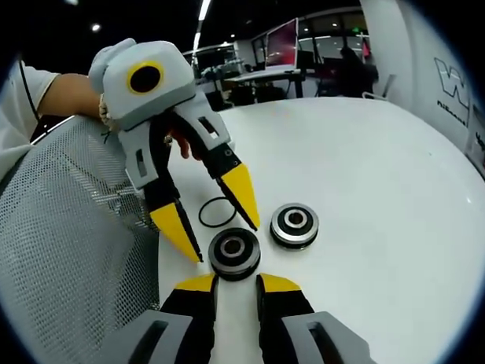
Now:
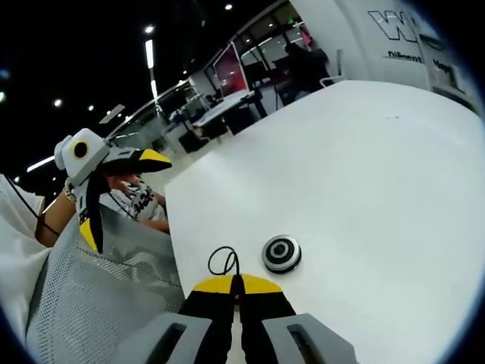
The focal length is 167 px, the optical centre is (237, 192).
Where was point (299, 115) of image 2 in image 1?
[337, 109]
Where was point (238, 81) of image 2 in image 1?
[287, 57]
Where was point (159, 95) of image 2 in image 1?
[199, 48]
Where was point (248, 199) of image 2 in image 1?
[267, 159]
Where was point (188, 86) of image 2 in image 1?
[230, 49]
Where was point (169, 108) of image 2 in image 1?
[204, 64]
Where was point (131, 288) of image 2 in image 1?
[103, 213]
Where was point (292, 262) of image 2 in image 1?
[307, 237]
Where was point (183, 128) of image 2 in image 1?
[212, 86]
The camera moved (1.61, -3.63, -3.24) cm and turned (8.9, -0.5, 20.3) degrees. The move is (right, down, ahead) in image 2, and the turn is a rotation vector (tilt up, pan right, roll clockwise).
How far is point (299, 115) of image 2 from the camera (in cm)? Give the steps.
Same point in image 1: (337, 109)
Lens distortion: too large to triangulate
Depth by eye ~ 47.0 cm
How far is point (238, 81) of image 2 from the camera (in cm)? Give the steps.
Same point in image 1: (287, 57)
Lens distortion: too large to triangulate
Depth by eye ~ 56.3 cm
